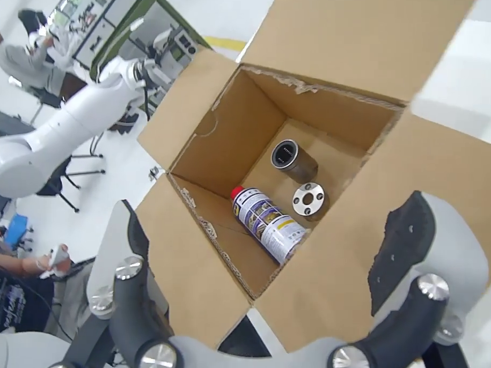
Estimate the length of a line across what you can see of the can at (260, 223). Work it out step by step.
Actual size ≈ 6.0 cm
Opposite edges: (251, 235), (276, 206)
Size in pixels = √((276 - 251)² + (235 - 206)²) = 38 px
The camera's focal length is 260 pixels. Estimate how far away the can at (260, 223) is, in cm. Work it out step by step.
Distance from the camera = focal length × actual size / size in pixels = 260 × 6.0 / 38 = 41.1 cm
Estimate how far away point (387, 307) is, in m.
0.076
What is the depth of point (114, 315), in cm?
6.9
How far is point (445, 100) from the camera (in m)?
0.361
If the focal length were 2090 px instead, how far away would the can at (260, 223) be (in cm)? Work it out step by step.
Distance from the camera = focal length × actual size / size in pixels = 2090 × 6.0 / 38 = 330.0 cm
